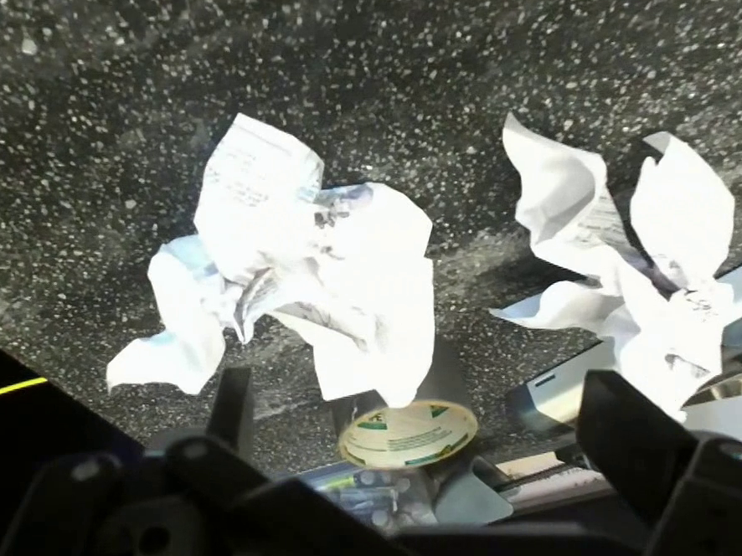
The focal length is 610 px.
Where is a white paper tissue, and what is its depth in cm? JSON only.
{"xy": [301, 255], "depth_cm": 25.5}
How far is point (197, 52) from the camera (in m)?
0.214
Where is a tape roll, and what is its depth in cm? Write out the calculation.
Location: (405, 437)
Edge pixels: (344, 457), (464, 384)
Span in the image = sqrt((464 - 344)^2 + (457 - 384)^2) = 140 px
True span ≈ 8.4 cm
Distance from the camera = focal length * true span / span in the image = 610 * 8.4 / 140 = 36.6 cm
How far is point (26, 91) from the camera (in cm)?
21.9
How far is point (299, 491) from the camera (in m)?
0.094
